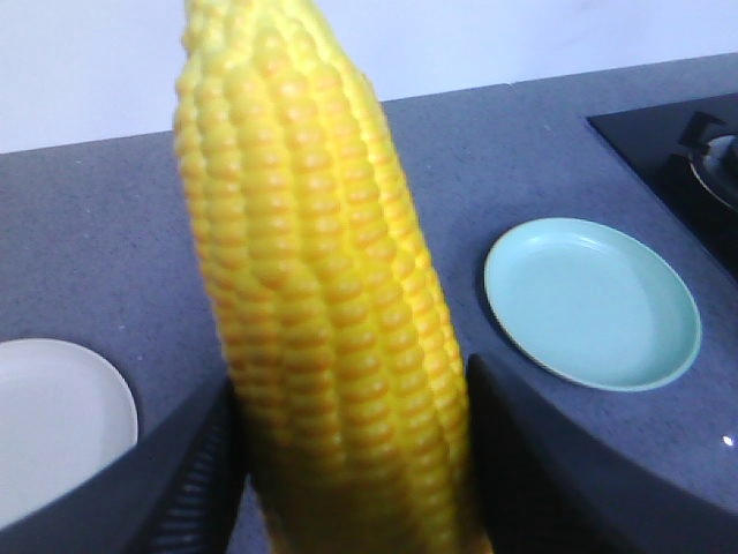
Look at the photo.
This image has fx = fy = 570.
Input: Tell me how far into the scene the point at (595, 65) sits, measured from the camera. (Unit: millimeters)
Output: Around 844 mm.
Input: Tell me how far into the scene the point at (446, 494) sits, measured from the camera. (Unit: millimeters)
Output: Around 100 mm.
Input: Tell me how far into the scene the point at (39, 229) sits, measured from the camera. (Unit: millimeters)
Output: Around 579 mm.
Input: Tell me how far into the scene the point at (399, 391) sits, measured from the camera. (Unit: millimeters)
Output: Around 96 mm.
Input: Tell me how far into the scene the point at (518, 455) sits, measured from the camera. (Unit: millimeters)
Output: Around 85 mm.
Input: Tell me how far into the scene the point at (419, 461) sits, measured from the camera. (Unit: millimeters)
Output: Around 97 mm.
